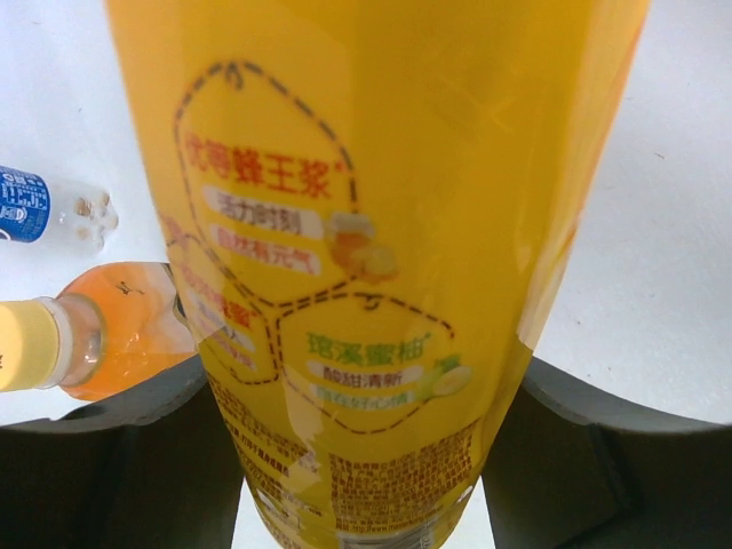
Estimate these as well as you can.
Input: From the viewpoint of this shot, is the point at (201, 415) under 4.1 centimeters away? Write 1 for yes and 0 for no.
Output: 0
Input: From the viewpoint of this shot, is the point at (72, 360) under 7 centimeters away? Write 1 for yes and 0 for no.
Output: 0
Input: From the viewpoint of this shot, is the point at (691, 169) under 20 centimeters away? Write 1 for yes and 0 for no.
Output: 0
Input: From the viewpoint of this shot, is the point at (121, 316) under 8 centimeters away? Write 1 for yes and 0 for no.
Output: 0
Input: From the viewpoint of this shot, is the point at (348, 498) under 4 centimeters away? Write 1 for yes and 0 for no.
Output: 0
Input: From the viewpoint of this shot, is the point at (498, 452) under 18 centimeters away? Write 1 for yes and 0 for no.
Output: 1
